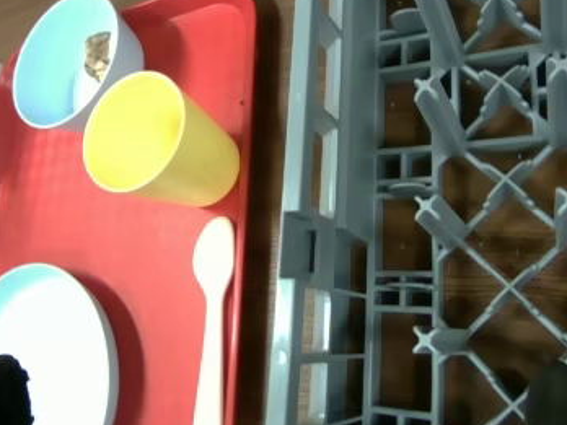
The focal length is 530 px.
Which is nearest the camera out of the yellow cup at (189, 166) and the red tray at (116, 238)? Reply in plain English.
In this photo, of the yellow cup at (189, 166) and the red tray at (116, 238), the one closer to the camera is the yellow cup.
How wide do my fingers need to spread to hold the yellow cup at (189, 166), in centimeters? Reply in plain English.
Measured across, the yellow cup at (189, 166) comes to 9.5 cm.
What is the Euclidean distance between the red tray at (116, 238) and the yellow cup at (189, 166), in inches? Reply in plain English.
The distance separating the red tray at (116, 238) and the yellow cup at (189, 166) is roughly 5.2 in.
